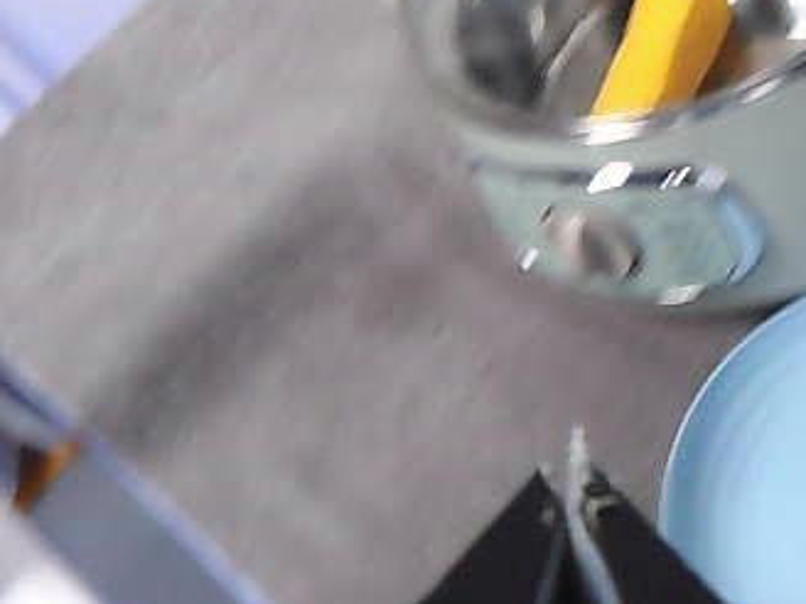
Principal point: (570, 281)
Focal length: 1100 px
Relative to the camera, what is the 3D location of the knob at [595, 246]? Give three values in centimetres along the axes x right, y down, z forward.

(1.0, -1.4, 43.0)

